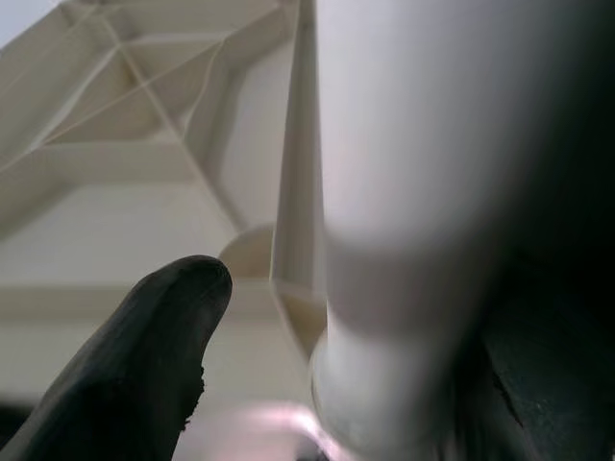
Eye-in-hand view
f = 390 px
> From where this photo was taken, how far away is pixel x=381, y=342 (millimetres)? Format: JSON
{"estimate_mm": 69}
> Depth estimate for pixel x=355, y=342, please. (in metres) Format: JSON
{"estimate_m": 0.073}
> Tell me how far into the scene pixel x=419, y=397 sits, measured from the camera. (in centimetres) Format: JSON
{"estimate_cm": 7.7}
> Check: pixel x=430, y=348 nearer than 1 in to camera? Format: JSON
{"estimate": false}
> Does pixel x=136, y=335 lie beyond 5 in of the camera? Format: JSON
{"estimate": false}
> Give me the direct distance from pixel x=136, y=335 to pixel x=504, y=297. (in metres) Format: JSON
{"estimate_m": 0.063}
